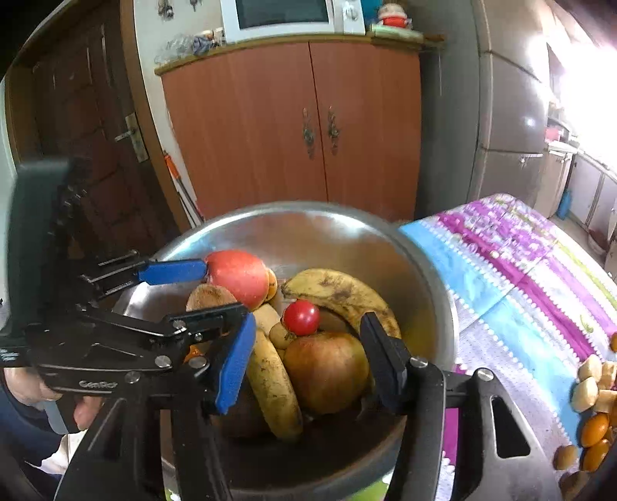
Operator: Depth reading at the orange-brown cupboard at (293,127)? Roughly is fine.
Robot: 24 inches.
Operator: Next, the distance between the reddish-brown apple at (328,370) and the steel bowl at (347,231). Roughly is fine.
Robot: 6 inches.
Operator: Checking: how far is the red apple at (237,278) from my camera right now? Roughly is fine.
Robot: 8 inches.
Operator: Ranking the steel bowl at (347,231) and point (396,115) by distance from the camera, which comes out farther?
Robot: Point (396,115).
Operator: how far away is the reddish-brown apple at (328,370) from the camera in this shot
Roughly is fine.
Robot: 5 inches.
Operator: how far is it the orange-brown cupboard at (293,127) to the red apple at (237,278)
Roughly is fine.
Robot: 22 inches.
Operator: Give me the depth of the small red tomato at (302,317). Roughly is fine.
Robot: 7 inches.
